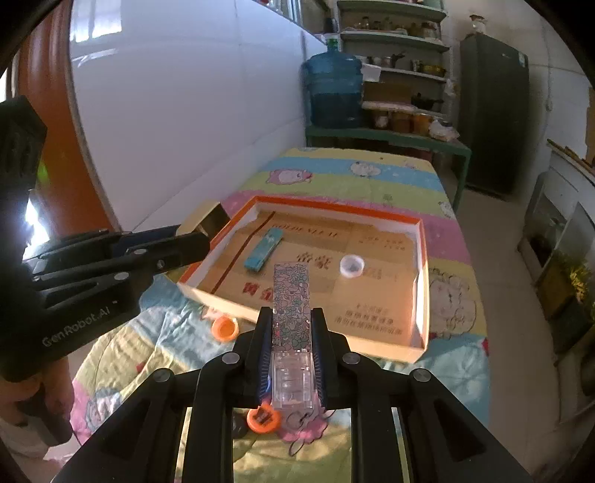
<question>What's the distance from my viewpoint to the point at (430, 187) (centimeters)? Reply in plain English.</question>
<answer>The estimated depth of the point at (430, 187) from the camera is 47.5cm.</answer>
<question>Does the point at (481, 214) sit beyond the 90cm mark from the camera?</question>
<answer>Yes</answer>
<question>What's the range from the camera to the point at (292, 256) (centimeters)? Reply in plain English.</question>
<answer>The point at (292, 256) sits 32.1cm from the camera.</answer>
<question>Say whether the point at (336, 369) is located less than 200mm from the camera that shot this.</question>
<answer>Yes</answer>
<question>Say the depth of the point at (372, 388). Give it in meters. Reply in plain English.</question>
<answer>The camera sees the point at (372, 388) at a depth of 0.061m.</answer>
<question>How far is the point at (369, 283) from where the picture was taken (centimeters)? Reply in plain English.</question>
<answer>From the lens, the point at (369, 283) is about 27.7cm away.</answer>
